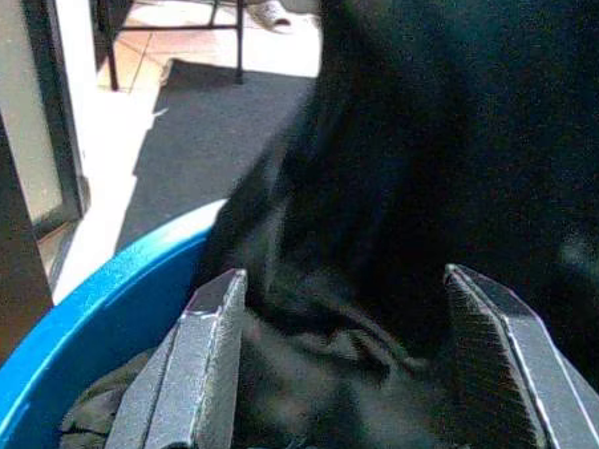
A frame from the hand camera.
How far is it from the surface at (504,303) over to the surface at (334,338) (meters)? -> 0.103
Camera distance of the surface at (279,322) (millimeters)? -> 184
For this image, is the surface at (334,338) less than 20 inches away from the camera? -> Yes.
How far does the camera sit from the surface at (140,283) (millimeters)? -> 189
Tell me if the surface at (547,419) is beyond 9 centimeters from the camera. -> No.
